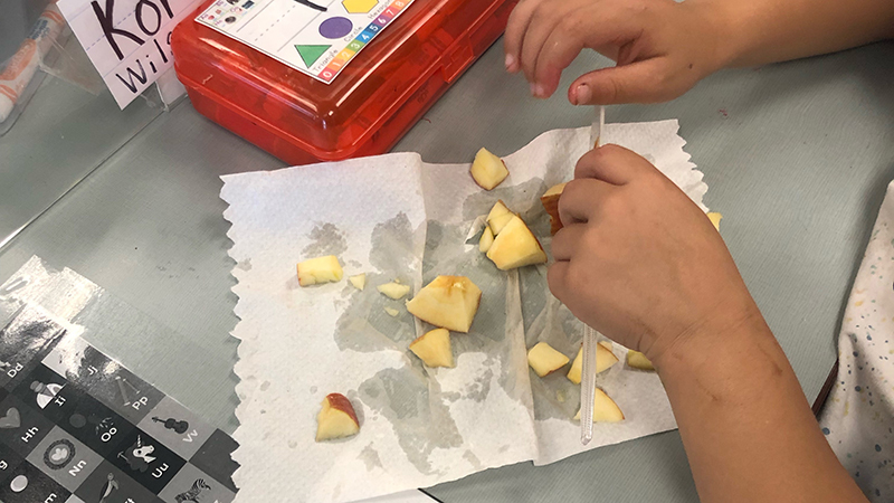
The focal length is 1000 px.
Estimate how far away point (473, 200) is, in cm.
56.4
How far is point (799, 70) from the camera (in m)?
0.61
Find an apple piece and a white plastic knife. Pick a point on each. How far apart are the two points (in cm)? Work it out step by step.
Apple piece: at (447, 303), depth: about 51.3 cm
White plastic knife: at (590, 331), depth: about 47.8 cm
Gap across the image: about 7.0 cm
Depth gap = 51.3 - 47.8 = 3.5 cm
Straight-line distance = sqrt(gap across the image^2 + depth gap^2) = sqrt(7.0^2 + 3.5^2) = 7.8 cm
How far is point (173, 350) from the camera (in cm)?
51.9
